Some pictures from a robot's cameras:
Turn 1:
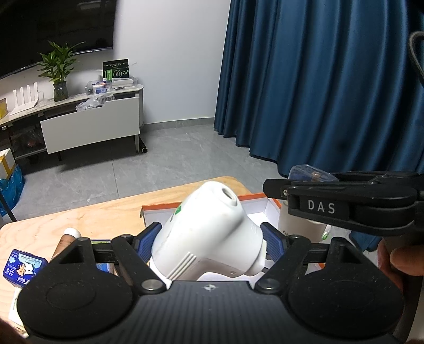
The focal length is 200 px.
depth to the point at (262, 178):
1.211 m
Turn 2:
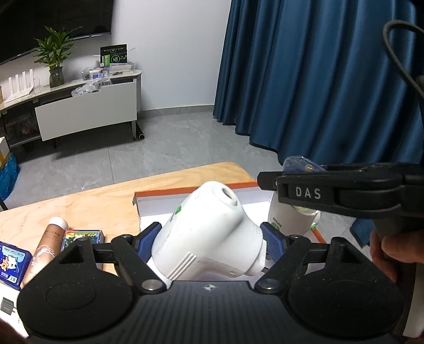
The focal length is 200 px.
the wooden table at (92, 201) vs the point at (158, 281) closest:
The point at (158, 281)
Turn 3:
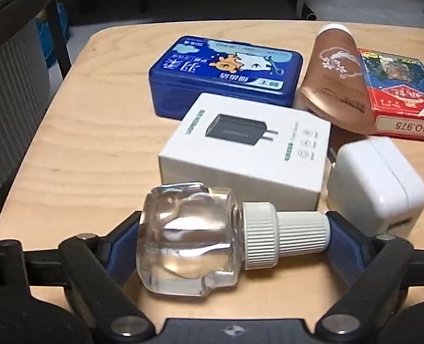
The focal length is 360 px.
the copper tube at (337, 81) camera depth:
0.199 m
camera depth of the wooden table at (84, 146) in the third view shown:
0.212 m
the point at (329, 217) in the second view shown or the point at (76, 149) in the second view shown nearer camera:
The point at (329, 217) in the second view shown
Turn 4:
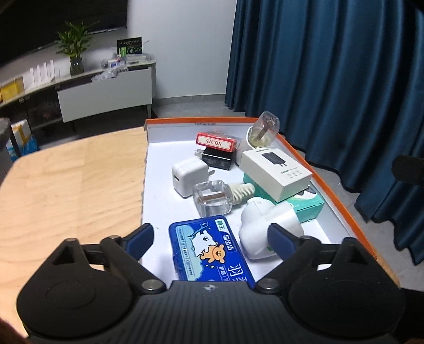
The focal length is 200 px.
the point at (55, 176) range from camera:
0.270 m
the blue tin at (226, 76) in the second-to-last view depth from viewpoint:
0.202 m
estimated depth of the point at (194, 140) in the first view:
1.568 m
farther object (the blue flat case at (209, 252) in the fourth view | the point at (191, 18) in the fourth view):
The point at (191, 18) in the fourth view
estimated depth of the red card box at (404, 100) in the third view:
0.205 m
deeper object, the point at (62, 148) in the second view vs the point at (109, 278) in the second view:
The point at (62, 148) in the second view
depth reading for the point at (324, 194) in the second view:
0.101 m
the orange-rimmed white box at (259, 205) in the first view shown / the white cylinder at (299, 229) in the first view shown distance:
0.205 m
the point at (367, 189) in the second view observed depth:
0.079 m
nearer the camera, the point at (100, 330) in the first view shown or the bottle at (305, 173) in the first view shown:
The point at (100, 330) in the first view shown
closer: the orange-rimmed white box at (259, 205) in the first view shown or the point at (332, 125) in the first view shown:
The orange-rimmed white box at (259, 205) in the first view shown
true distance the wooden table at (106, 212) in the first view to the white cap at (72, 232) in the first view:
0.091 m
